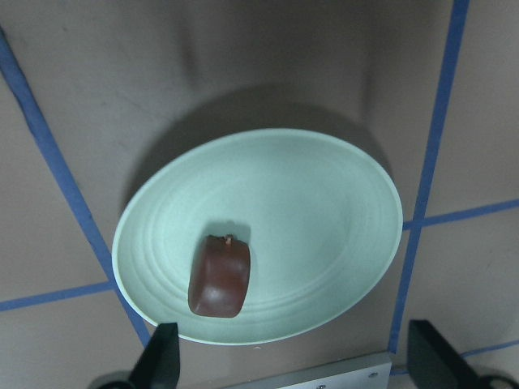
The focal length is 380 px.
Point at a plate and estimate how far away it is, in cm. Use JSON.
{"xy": [314, 207], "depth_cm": 27.2}
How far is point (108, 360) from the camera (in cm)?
33.8
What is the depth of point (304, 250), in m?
0.294
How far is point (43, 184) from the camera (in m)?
0.231
